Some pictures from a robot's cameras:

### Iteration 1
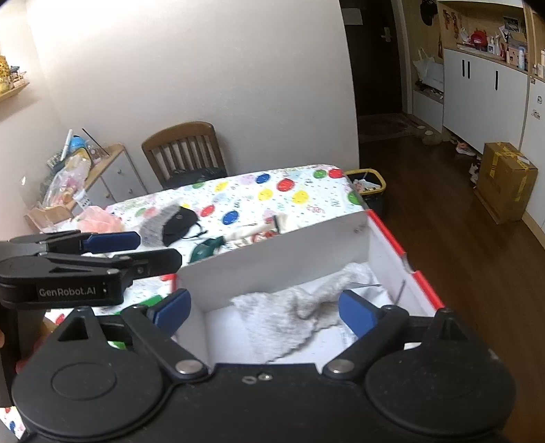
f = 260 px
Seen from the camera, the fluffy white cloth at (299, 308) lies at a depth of 310 mm.
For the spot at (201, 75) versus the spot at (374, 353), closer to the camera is the spot at (374, 353).
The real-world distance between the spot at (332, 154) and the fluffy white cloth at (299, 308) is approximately 1172 mm.
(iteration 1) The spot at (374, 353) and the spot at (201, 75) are 1266 mm apart.

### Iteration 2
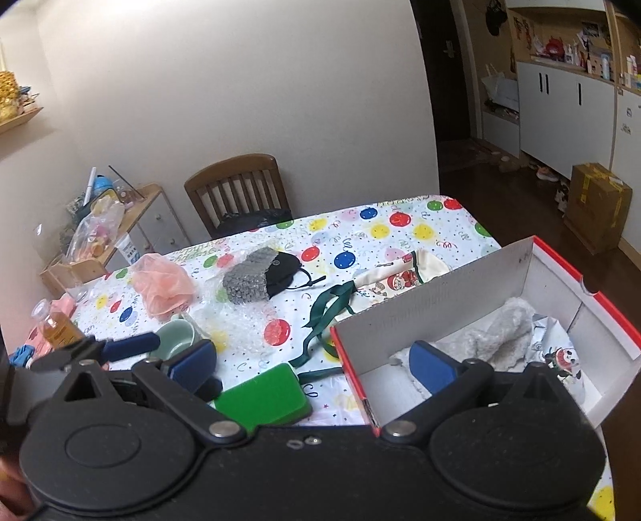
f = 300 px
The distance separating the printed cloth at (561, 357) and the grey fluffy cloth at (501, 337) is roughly 81 mm.

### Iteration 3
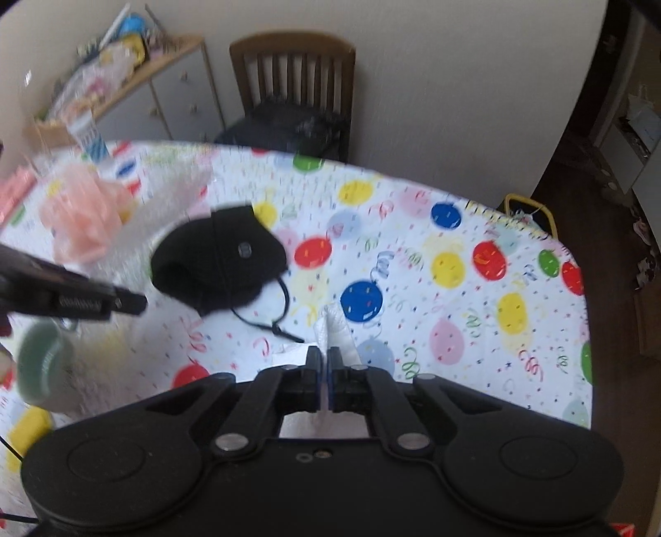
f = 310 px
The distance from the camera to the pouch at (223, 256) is 280 mm.
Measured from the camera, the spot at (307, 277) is 290 mm away.
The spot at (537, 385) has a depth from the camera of 225 mm.

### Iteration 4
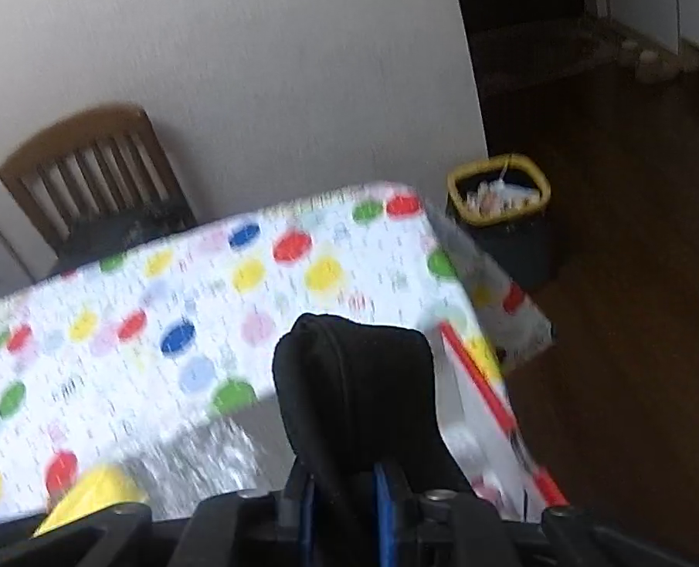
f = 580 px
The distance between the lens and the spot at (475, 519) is 94 mm.
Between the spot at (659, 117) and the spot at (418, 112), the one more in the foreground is the spot at (418, 112).
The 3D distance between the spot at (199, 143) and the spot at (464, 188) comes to 638 mm.
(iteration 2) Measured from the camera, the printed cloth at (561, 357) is 231 mm away.

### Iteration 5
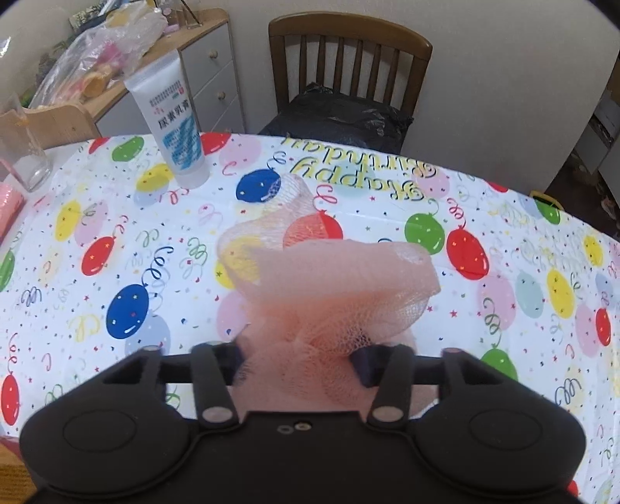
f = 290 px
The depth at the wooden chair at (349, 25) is 549 mm.
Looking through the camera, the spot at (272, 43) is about 620 mm away.

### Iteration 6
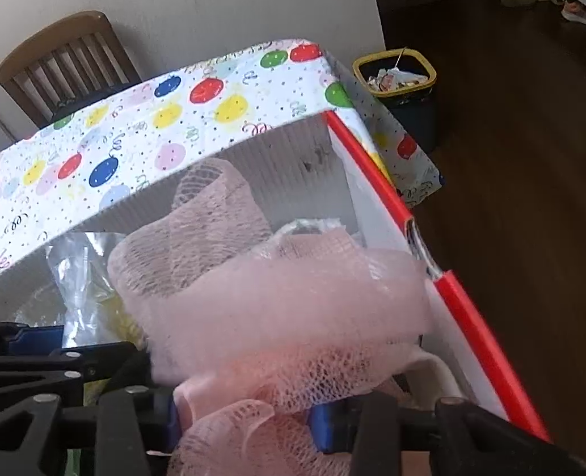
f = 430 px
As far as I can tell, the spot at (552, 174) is 1123 mm from the camera.
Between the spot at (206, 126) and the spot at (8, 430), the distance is 377 mm.
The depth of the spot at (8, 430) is 72 mm.
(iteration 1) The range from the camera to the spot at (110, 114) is 1093 mm.
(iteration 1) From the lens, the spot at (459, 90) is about 1481 mm away.
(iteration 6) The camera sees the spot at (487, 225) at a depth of 1080 mm.
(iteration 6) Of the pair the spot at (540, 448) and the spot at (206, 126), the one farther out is the spot at (206, 126).
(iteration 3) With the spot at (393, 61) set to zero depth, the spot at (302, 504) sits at -681 mm.
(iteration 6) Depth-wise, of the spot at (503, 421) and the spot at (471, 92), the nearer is the spot at (503, 421).
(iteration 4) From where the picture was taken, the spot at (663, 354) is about 1166 mm away.
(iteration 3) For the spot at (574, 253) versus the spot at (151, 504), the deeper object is the spot at (574, 253).
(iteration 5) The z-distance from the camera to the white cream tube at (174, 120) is 180 mm.
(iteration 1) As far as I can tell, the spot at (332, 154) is 1342 mm from the camera.
